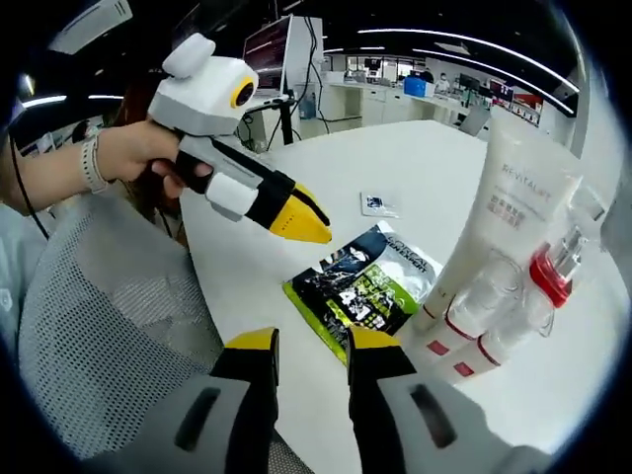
Which is the more distant of the spot at pixel (217, 178) and the spot at pixel (317, 153)?
a. the spot at pixel (317, 153)
b. the spot at pixel (217, 178)
=> a
The white counter at (395, 168) — depth?
a. 401 millimetres
b. 241 millimetres
c. 667 millimetres
=> a
Distance of the flat green-and-black sachet at (360, 286) from the lens?
a. 204 millimetres
b. 54 millimetres
c. 28 millimetres
d. 105 millimetres
=> a
